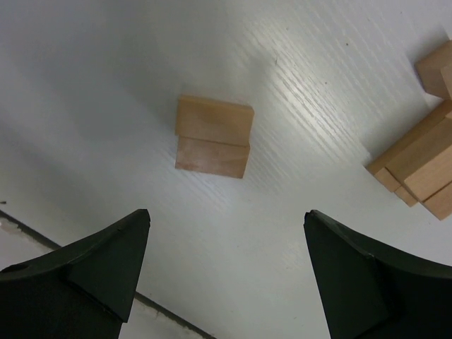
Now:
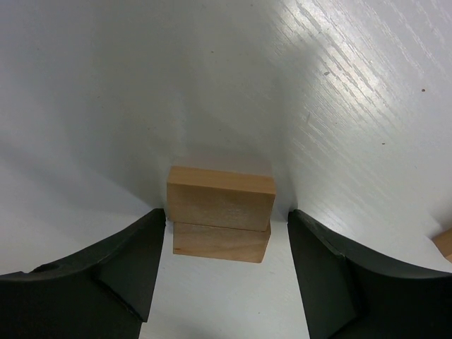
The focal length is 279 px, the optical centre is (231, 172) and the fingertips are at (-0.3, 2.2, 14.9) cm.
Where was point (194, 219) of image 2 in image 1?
[195, 134]
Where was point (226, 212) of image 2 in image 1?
[219, 130]
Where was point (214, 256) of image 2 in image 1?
[207, 171]
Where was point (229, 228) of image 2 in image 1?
[220, 143]
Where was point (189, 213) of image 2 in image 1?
[191, 129]
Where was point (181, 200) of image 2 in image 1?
[187, 115]
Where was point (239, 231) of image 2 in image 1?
[227, 146]
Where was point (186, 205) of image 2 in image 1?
[190, 120]
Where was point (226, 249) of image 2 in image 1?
[217, 163]
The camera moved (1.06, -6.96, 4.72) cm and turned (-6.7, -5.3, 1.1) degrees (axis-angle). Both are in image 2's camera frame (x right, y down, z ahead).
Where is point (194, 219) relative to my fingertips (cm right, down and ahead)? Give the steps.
Same point in image 1: (195, 134)
Lens distortion: small
Corrected for the turn = (195, 134) rotated by (6.7, 5.3, -1.1) degrees = (219, 101)
Shift in y = 101 - 219 = -118 px
Pixels from centre = 101 - 172 = -71 px
Depth = (focal length × move down - pixels from centre × move ahead) / shift = (279 × (-6.96) - (-71) × 4.72) / (-118) = (-1941.84 - (-335.12)) / (-118) = -1606.72 / (-118) = 13.6 cm
Right of the camera = (x - centre x) × depth / focal length = (194 - 231) × 13.6 / 279 = -1.8 cm
Down from the camera = (y - centre y) × depth / focal length = (219 - 172) × 13.6 / 279 = 2.3 cm
From the fingertips = (right, down, depth) - fingertips = (-1.8, 2.3, 13.6) - (-0.3, 2.2, 14.9) = (-1.5, 0.1, -1.3) cm
Between the fingers? yes
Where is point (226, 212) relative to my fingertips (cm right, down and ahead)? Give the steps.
Same point in image 1: (219, 130)
Lens distortion: small
Corrected for the turn = (219, 130) rotated by (6.7, 5.3, -1.1) degrees = (244, 96)
Shift in y = 96 - 212 = -116 px
Pixels from centre = 96 - 172 = -76 px
Depth = (focal length × move down - pixels from centre × move ahead) / shift = (279 × (-6.96) - (-76) × 4.72) / (-116) = (-1941.84 - (-358.72)) / (-116) = -1583.12 / (-116) = 13.6 cm
Right of the camera = (x - centre x) × depth / focal length = (226 - 231) × 13.6 / 279 = -0.2 cm
Down from the camera = (y - centre y) × depth / focal length = (212 - 172) × 13.6 / 279 = 1.9 cm
From the fingertips = (right, down, depth) - fingertips = (-0.2, 1.9, 13.6) - (-0.3, 2.2, 14.9) = (0.1, -0.3, -1.3) cm
Between the fingers? maybe
